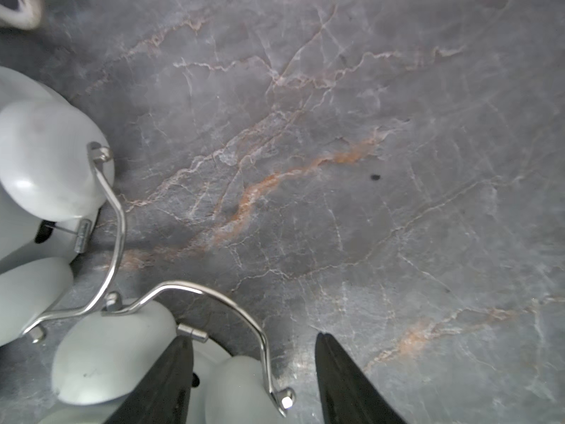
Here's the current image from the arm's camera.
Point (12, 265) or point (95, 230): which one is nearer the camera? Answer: point (12, 265)
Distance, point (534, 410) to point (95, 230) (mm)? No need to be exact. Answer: around 256 millimeters
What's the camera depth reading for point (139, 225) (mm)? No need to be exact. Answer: around 128 millimeters
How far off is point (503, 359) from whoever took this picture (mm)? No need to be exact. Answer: around 140 millimeters
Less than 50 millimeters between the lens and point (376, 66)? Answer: no
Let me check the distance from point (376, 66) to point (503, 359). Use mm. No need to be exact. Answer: around 158 millimeters
